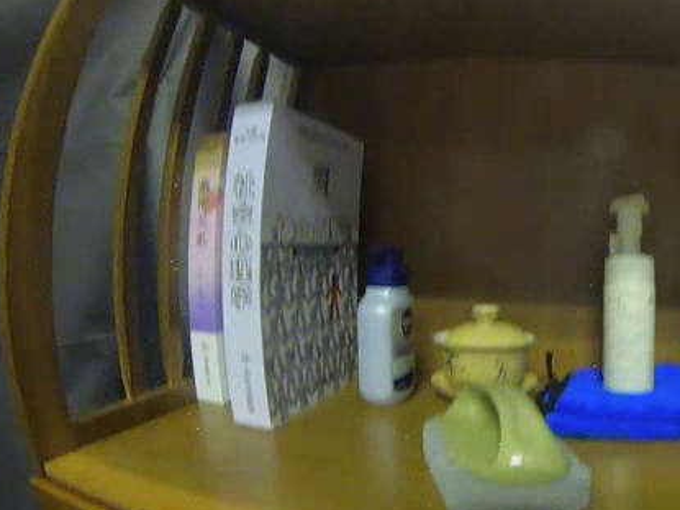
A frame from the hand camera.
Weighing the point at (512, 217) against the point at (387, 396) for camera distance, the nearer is the point at (387, 396).
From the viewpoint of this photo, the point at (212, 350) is 16.7 in away.
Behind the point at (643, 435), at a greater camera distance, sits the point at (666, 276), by 5.7 in.
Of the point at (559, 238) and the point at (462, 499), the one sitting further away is the point at (559, 238).
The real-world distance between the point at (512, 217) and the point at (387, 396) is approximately 9.0 in.
